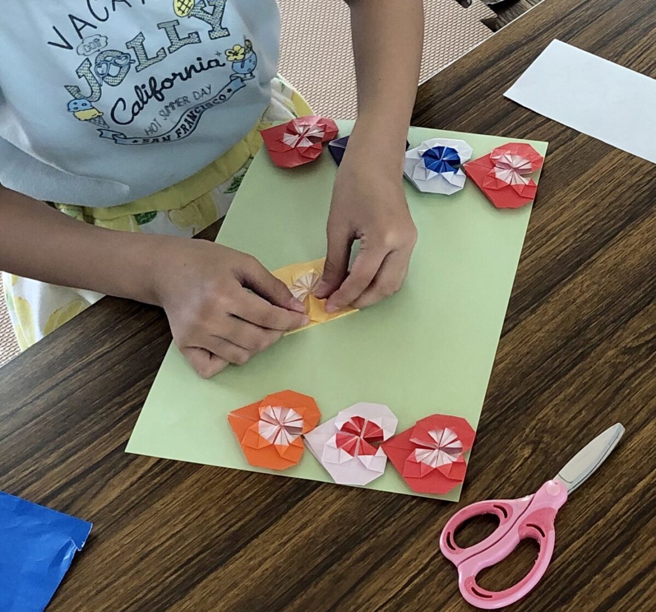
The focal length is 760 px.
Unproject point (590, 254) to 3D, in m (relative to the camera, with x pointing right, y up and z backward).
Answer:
(0.19, 0.04, -0.56)

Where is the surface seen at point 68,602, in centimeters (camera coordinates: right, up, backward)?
(-16, -18, -46)

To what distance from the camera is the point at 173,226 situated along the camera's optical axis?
766 millimetres

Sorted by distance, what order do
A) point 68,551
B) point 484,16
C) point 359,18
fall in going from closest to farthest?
point 68,551 < point 359,18 < point 484,16

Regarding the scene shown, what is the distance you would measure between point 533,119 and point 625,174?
9 cm

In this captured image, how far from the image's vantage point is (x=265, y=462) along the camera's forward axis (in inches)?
19.5

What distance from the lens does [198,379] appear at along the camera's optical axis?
550 millimetres

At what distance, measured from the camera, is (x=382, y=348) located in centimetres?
55

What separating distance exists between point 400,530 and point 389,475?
0.04 m

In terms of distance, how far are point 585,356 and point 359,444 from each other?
0.16 m

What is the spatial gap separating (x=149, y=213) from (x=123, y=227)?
0.09ft

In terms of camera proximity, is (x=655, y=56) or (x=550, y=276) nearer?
(x=550, y=276)

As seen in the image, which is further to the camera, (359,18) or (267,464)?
(359,18)

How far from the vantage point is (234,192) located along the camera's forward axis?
0.78m

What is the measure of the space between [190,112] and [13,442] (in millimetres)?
341

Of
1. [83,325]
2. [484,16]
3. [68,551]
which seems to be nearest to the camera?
[68,551]

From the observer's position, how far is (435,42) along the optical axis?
1.54 metres

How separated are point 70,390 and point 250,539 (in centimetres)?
18

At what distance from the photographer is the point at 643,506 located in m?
0.45

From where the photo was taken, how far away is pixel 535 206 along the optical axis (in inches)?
23.5

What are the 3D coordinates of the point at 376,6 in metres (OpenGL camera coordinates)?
(0.04, 0.27, -0.69)

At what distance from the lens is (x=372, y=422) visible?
0.50 meters
